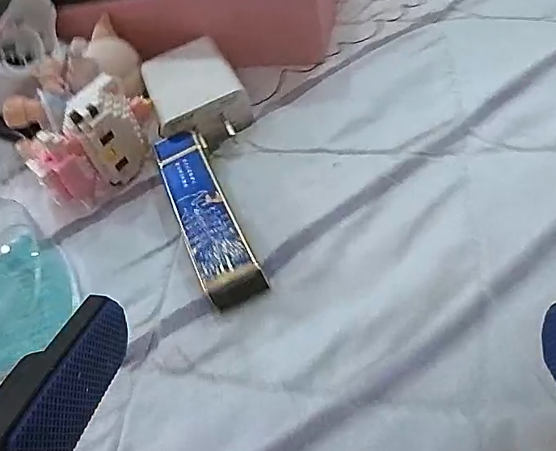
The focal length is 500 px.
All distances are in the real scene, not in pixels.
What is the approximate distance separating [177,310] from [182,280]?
1.2 cm

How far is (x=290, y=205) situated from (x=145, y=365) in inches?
3.07

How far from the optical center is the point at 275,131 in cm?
20.9

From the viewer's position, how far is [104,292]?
179 mm

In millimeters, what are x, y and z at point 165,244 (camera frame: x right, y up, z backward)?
(-43, -8, -187)

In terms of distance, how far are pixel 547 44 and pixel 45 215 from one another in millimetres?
253

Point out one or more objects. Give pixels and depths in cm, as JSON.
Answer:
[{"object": "blue flat box", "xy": [212, 231], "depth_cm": 16.9}, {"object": "white charger", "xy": [200, 85], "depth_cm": 20.8}]

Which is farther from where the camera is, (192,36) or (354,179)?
(192,36)

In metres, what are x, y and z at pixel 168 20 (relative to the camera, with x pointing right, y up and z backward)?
(-0.056, 0.098, -0.226)

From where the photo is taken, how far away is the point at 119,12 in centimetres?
22.7

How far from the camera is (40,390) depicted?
80mm

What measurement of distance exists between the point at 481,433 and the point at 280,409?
5.8 centimetres

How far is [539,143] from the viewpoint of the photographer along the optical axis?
0.176 meters

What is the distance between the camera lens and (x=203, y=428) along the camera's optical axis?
0.141 meters

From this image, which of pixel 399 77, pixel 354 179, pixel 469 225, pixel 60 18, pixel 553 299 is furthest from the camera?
pixel 60 18

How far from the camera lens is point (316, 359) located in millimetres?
147

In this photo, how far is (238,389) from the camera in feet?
0.481
